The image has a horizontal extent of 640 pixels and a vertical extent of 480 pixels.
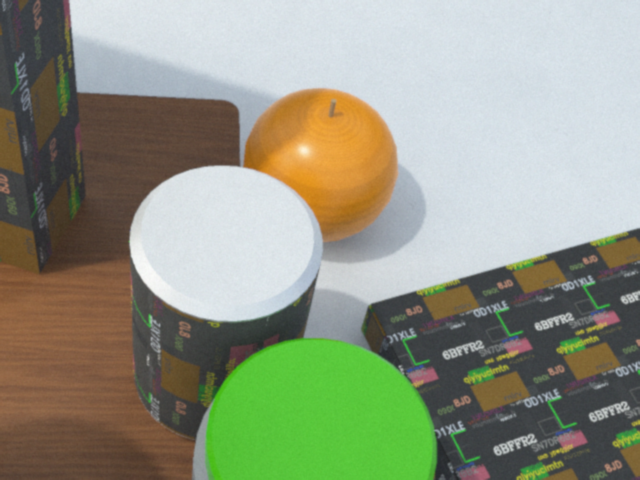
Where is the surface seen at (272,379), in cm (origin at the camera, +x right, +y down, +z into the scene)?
(-1.7, 5.0, 36.4)

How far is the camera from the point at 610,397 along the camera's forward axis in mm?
467

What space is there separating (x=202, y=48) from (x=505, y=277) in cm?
23.2

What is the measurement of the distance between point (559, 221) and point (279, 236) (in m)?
0.225

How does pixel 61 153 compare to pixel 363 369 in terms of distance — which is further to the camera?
pixel 61 153

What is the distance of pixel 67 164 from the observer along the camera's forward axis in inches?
18.93

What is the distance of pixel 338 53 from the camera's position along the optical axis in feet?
2.015

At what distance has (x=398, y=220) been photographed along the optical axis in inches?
21.36

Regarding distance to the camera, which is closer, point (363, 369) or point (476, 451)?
point (363, 369)

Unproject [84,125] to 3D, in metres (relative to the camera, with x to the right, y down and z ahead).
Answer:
(-0.129, -0.063, 0.553)

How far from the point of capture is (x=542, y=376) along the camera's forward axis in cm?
46.9

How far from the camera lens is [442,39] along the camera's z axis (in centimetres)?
63.5

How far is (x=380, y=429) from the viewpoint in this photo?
14.10 inches

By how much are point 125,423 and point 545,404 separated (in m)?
0.190

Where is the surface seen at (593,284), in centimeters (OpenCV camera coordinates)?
(13.7, 2.2, 50.5)

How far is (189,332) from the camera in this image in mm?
376

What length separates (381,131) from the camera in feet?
1.611

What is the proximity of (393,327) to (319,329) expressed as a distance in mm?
41

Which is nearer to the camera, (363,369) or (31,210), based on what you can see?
(363,369)

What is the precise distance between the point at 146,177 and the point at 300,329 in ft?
0.556

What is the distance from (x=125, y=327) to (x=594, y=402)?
222mm
